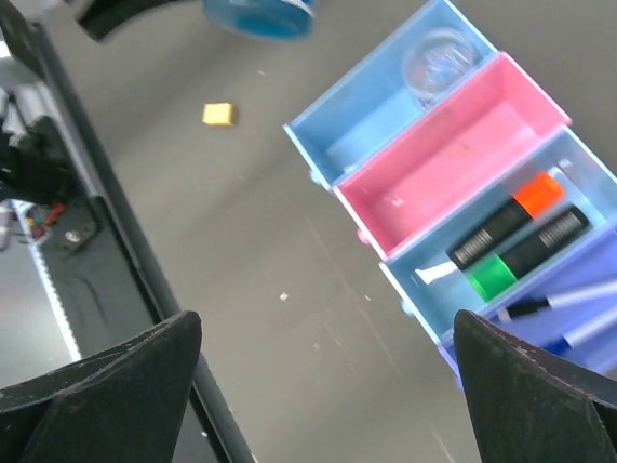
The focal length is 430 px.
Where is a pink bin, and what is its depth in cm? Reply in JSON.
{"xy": [499, 116], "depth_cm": 37.7}
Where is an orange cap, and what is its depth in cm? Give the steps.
Location: (542, 192)
Edges: (523, 207), (556, 181)
Span in pixels = √((556 - 523)² + (207 - 181)²) = 42 px
Real span ≈ 3.3 cm
Depth = focal length · real span / span in pixels = 430 · 3.3 / 42 = 33.8 cm
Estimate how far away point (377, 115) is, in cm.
41.7
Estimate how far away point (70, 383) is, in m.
0.083
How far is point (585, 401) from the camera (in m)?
0.075
